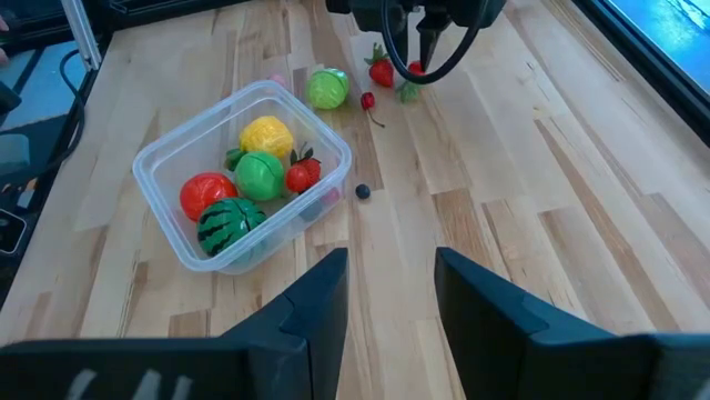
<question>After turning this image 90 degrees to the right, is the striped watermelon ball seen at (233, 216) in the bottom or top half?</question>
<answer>Top.</answer>
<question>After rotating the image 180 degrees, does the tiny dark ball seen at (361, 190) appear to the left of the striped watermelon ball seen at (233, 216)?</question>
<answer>Yes.</answer>
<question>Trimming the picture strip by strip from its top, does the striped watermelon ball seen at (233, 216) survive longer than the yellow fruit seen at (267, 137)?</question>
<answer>Yes.</answer>
